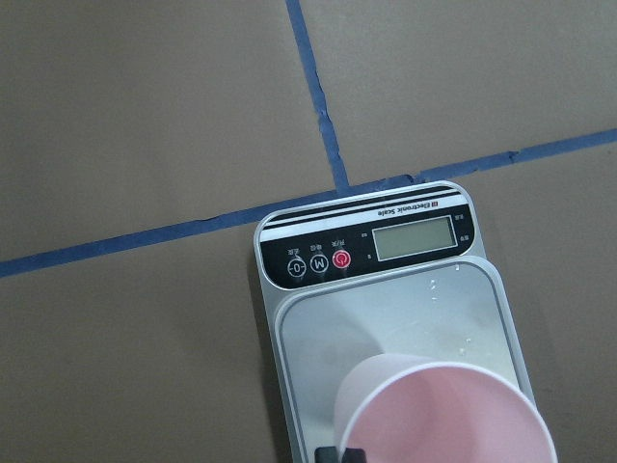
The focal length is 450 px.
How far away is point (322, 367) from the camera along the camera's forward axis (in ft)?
0.881

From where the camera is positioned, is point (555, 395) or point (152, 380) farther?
point (555, 395)

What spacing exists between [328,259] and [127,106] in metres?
0.175

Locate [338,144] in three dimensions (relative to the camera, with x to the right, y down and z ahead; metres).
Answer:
(0.021, -0.064, 0.321)

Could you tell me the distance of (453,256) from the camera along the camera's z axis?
296 millimetres

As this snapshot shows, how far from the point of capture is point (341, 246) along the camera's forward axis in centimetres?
28.9

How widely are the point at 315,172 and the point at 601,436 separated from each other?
0.893 feet

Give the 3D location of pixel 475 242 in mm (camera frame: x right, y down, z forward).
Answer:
(112, 6, 301)

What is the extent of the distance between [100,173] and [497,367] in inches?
11.30

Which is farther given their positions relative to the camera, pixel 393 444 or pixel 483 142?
pixel 483 142

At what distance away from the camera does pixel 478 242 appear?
0.301 metres

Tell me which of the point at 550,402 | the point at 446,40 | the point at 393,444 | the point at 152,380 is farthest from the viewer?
the point at 446,40

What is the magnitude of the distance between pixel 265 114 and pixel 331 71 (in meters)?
0.058

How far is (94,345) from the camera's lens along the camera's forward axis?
11.33 inches

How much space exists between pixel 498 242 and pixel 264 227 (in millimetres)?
169

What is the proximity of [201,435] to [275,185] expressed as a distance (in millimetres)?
171

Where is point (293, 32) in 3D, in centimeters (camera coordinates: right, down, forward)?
(-1.1, -14.8, 32.9)

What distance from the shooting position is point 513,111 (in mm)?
337

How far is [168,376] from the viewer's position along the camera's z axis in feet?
0.949

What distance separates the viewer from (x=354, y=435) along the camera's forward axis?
24.8 centimetres

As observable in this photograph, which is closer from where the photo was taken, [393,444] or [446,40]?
[393,444]

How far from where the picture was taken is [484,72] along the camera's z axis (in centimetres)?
33.9

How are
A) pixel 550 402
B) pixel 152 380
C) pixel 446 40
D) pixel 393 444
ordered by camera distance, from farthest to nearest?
pixel 446 40 > pixel 550 402 > pixel 152 380 > pixel 393 444
